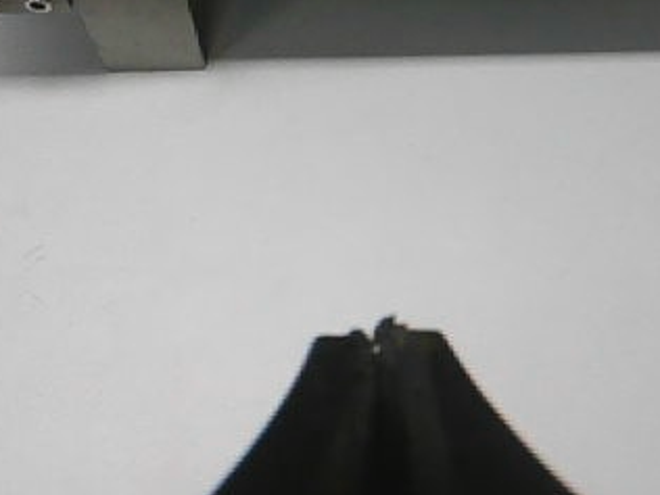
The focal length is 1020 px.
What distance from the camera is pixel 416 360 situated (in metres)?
0.115

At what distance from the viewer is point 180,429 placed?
0.317m

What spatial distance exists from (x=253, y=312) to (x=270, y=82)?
3.13 inches

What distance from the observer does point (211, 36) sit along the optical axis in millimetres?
352

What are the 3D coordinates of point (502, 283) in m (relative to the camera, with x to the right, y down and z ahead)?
(0.055, 0.011, 0.329)

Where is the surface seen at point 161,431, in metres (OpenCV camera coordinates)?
(-0.050, 0.055, 0.317)

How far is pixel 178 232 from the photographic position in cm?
33.4

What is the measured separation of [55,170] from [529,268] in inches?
6.22

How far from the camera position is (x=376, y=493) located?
12.1 centimetres

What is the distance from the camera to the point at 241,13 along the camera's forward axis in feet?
1.162

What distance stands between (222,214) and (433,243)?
69 millimetres

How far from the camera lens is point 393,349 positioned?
4.83 inches

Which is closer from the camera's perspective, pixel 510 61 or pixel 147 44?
pixel 147 44

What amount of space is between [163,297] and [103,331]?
0.068 feet

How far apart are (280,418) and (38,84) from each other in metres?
0.271

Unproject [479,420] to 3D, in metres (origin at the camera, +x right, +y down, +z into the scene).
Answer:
(0.014, 0.016, 0.098)

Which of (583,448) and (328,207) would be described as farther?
(328,207)

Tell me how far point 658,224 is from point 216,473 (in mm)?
161

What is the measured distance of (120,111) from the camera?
1.132ft

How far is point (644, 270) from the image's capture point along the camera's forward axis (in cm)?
33.0

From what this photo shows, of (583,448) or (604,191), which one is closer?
(583,448)
